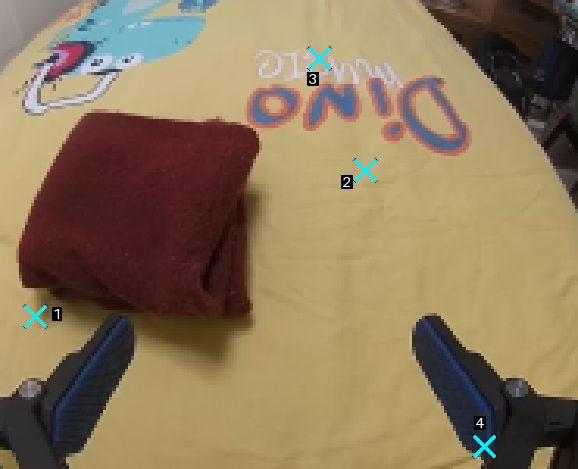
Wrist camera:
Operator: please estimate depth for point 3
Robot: Maybe 58 centimeters.
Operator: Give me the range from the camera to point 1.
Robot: Roughly 29 centimeters.
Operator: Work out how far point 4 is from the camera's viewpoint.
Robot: Close to 6 centimeters.
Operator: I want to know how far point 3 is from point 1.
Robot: About 62 centimeters.
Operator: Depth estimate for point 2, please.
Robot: Close to 40 centimeters.
